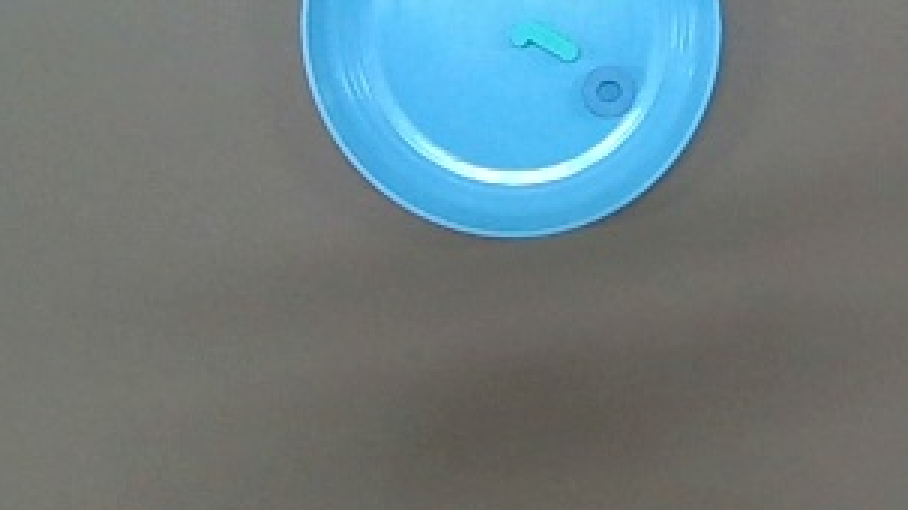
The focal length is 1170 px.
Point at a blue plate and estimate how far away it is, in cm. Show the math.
Pixel: (513, 13)
Endpoints: (304, 27), (720, 27)
Span in the image = 720 - 304 = 416 px
True span ~ 19.7 cm
Distance from the camera = focal length * true span / span in the image = 1170 * 19.7 / 416 = 55.4 cm
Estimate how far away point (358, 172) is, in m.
0.58
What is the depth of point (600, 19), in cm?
56.7
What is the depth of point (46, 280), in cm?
58.0
